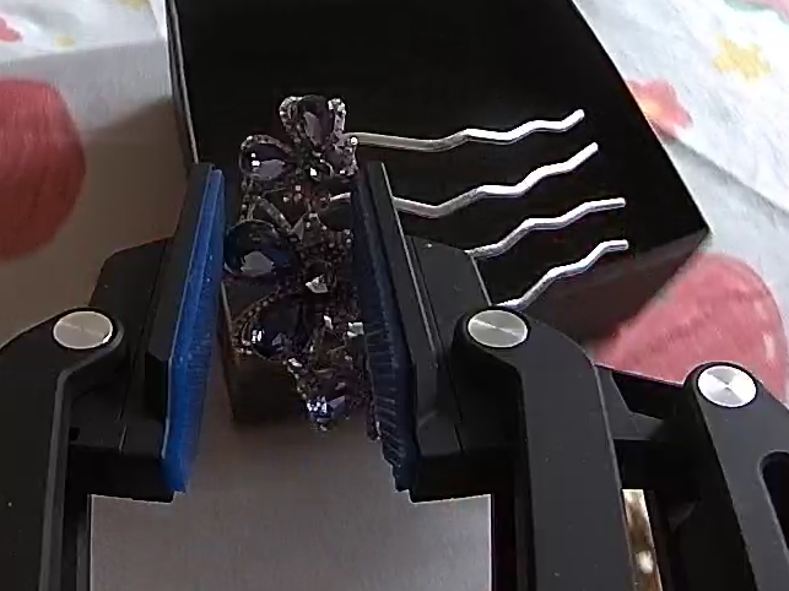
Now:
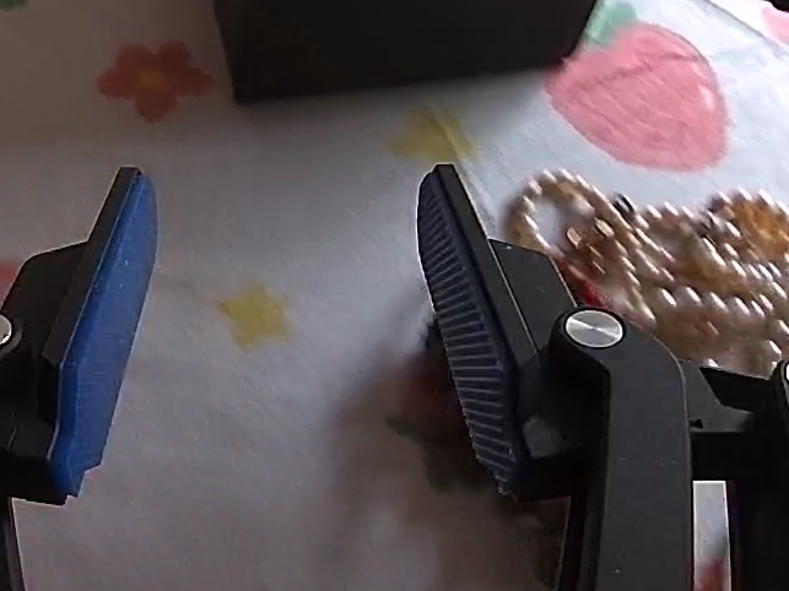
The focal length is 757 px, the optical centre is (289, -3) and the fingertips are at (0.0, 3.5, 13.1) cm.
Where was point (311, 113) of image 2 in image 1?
[318, 442]
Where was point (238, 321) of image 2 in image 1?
out of view
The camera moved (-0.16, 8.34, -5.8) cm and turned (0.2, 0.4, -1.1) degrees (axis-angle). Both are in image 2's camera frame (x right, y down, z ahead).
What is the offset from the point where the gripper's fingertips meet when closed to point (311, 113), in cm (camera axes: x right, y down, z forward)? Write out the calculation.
Same point in image 1: (318, 442)
Lens distortion: too large to triangulate
Estimated depth ~ 24.0 cm
Right of the camera = (x - centre x) * depth / focal length = (311 - 289) * 24.0 / 757 = 0.7 cm
Down from the camera = (y - centre y) * depth / focal length = (113 - (-3)) * 24.0 / 757 = 3.7 cm
Offset = (right, down, depth) - fingertips = (0.7, 3.7, 24.0) - (0.0, 3.5, 13.1) = (0.7, 0.2, 10.9) cm
Would the fingertips close on that exact spot? no
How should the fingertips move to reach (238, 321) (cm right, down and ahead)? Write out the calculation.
Same point in image 1: out of view, so can't triangulate
Estimated depth ~ 18.5 cm
Right of the camera ~ -1.3 cm
Down from the camera ~ 8.5 cm
Offset = (right, down, depth) - fingertips = (-1.3, 8.5, 18.5) - (0.0, 3.5, 13.1) = (-1.3, 5.0, 5.4) cm
Would the fingertips close on that exact spot? no
